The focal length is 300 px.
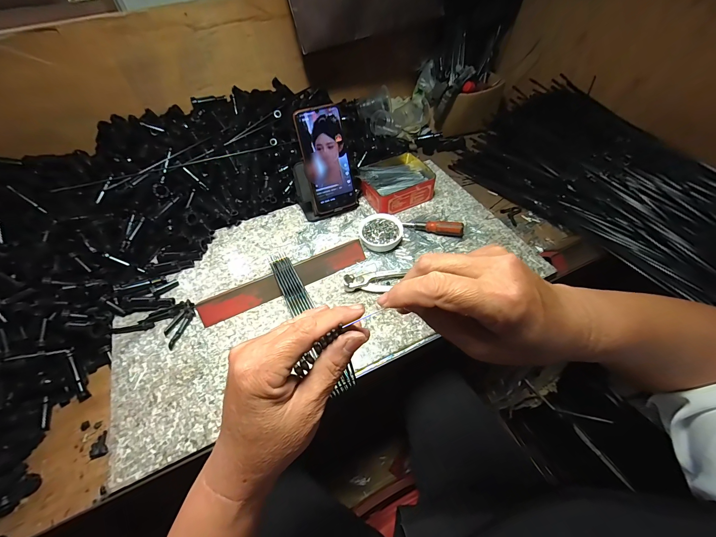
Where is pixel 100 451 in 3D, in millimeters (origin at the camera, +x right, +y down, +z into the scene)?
(-310, 220, 364)

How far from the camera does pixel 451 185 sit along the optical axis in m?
0.620

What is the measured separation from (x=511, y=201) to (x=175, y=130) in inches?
25.70

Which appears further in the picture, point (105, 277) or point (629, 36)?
point (629, 36)

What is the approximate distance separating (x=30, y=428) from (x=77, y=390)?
0.056m

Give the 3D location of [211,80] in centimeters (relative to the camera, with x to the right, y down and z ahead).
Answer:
(-29.9, -38.3, 61.8)

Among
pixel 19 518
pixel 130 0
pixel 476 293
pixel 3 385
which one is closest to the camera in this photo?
pixel 476 293

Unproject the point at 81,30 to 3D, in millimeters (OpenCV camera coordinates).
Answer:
(-449, -386, 492)

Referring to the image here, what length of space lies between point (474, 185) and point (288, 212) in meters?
0.408

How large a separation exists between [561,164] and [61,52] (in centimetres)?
87.4

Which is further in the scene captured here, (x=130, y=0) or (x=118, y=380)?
(x=130, y=0)

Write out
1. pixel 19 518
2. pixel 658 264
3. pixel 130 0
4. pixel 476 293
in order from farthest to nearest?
1. pixel 130 0
2. pixel 658 264
3. pixel 19 518
4. pixel 476 293

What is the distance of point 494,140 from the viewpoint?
66.3cm

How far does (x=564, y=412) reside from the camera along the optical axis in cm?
105.1

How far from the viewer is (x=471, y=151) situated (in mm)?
698

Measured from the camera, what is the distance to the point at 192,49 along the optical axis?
573 millimetres

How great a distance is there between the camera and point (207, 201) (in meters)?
0.552

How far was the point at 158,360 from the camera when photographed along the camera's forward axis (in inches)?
16.14

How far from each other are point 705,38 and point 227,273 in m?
0.796

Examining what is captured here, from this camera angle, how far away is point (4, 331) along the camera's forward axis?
1.292 feet

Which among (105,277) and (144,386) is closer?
(144,386)

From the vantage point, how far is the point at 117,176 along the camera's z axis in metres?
0.529

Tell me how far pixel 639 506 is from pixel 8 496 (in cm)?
59.3
